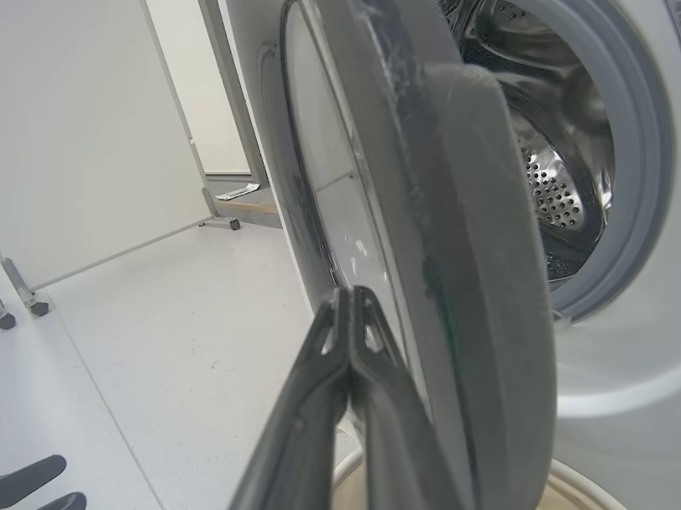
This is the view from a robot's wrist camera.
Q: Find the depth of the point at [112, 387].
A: Close to 109.8 cm.
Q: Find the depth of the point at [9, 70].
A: Close to 150.2 cm.
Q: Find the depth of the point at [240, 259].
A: Close to 173.8 cm.
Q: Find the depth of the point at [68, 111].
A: Close to 165.7 cm.
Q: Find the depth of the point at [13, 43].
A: Close to 148.6 cm.
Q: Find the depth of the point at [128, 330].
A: Close to 138.3 cm.
